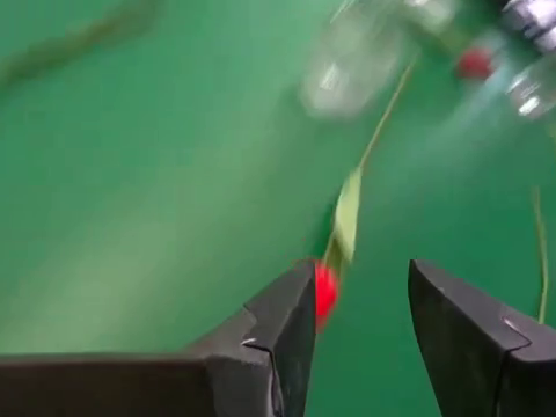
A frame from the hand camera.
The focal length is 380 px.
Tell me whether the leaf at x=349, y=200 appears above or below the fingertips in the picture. above
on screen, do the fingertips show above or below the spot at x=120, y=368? above
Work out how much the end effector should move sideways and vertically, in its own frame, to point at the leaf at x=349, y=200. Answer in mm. right by 7 millimeters; down by 44 millimeters
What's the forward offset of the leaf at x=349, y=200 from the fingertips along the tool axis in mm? 204 millimeters
